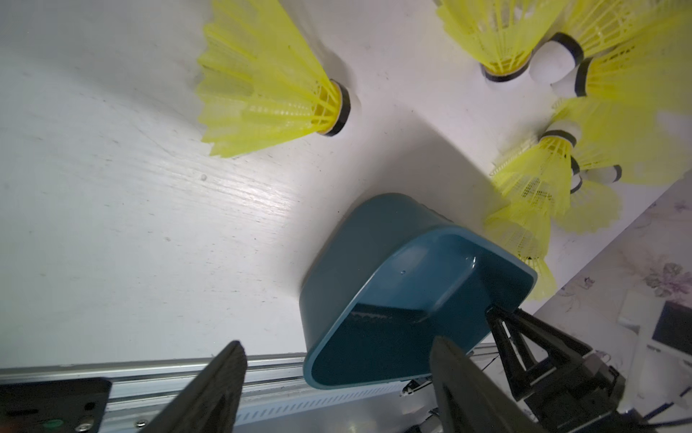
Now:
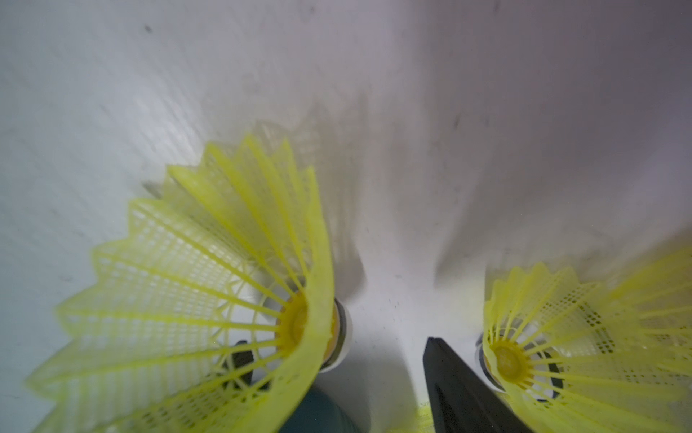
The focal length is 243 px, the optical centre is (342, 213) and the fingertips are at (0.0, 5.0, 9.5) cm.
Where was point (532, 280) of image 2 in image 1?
out of view
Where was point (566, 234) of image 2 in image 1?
out of view
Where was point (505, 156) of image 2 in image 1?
out of view
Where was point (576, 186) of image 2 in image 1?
out of view
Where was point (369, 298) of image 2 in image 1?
[363, 82]
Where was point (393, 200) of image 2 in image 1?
out of view
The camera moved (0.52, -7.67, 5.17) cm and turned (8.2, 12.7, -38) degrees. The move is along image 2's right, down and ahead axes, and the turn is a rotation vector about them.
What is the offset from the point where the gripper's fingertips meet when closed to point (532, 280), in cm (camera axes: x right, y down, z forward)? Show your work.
Match in image 1: out of view, so can't triangulate
Estimated depth ≈ 11.7 cm
Right of the camera ≈ 9.2 cm
Down from the camera ≈ 3.0 cm
From the fingertips = (right, down, depth) − fingertips = (9.2, 3.0, 11.7) − (0.0, 5.0, 9.5) = (9.2, -2.0, 2.2) cm
Would closing now pinch that exact spot? no
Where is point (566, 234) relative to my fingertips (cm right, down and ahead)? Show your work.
Match in image 1: out of view, so can't triangulate
Estimated depth ≈ 10.3 cm
Right of the camera = (x − centre x) × depth / focal length = (566 − 342) × 10.3 / 243 = 9.5 cm
Down from the camera = (y − centre y) × depth / focal length = (234 − 213) × 10.3 / 243 = 0.9 cm
From the fingertips = (right, down, depth) − fingertips = (9.5, 0.9, 10.3) − (0.0, 5.0, 9.5) = (9.5, -4.1, 0.8) cm
Would closing now pinch that exact spot? no
